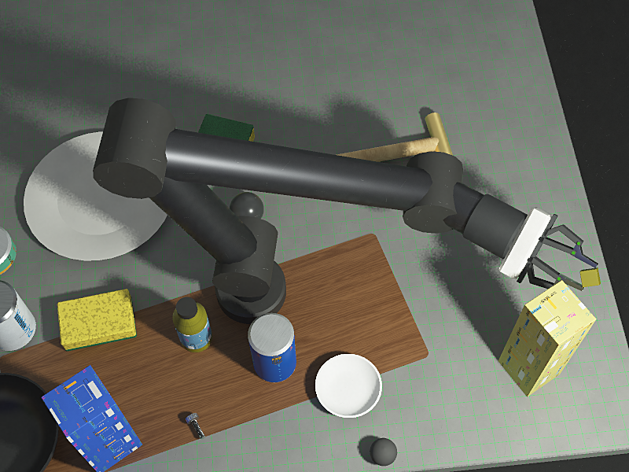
camera depth of the bottle at (192,325): 136 centimetres
the box at (91,420) distance from lens: 119 centimetres
the sponge at (96,319) depth (from camera): 143 centimetres
